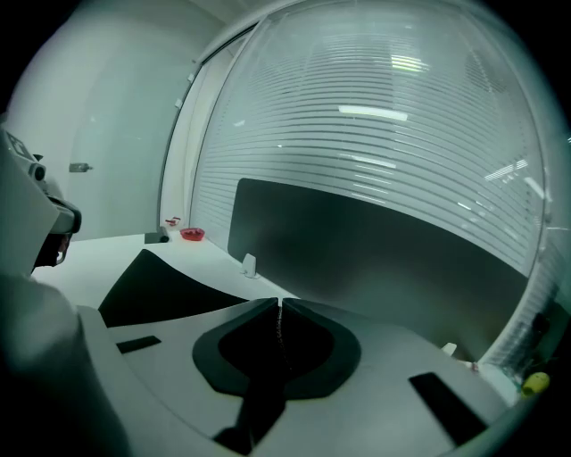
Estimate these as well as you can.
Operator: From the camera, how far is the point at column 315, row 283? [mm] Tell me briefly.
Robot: Around 267 millimetres.
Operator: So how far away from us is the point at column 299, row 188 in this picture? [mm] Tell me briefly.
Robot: 272 millimetres from the camera.
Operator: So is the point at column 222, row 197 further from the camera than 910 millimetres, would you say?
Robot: No
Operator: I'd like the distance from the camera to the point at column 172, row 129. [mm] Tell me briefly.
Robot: 929 millimetres, roughly.
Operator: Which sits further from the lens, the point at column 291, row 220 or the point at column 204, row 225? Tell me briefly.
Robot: That would be the point at column 204, row 225.
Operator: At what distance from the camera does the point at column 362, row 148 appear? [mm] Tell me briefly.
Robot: About 225 millimetres from the camera.
